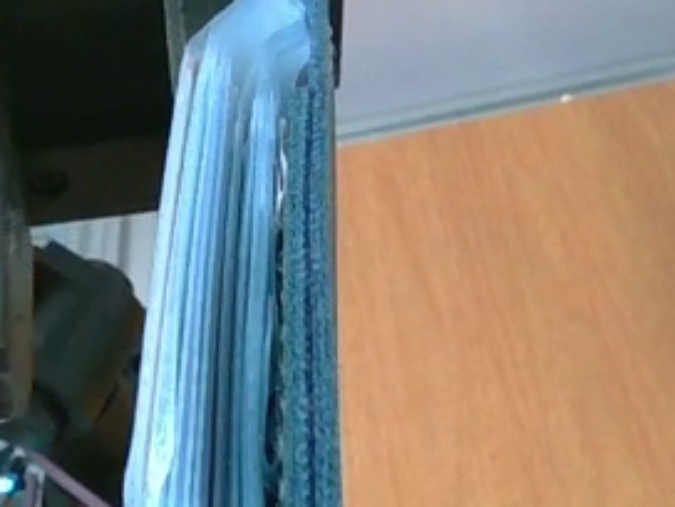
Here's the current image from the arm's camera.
Prompt: Point <281, 296> is how far from the camera?
Response: about 2.8 in

Prompt: Which of point <204, 135> and point <112, 234> is at the front, depth-wise?
Response: point <204, 135>

Prompt: Between point <219, 341> and point <626, 6>, which is further from where the shot was taken?
Response: point <626, 6>

Prompt: So how far away from us is point <586, 113> in this picture?
Response: about 27.1 in

